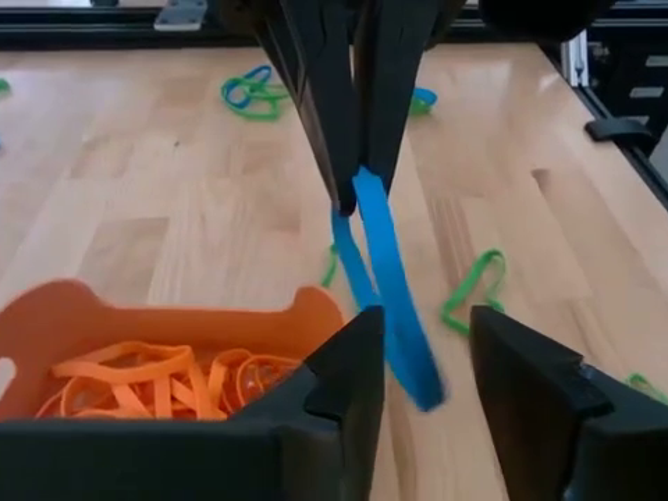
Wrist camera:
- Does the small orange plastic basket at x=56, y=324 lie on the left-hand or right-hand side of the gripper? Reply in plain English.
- Left, I think.
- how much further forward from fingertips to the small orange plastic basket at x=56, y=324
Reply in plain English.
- Approx. 9.1 centimeters.
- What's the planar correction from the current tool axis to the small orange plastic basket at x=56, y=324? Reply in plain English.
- It's 16.8 centimeters left and 4.9 centimeters down.
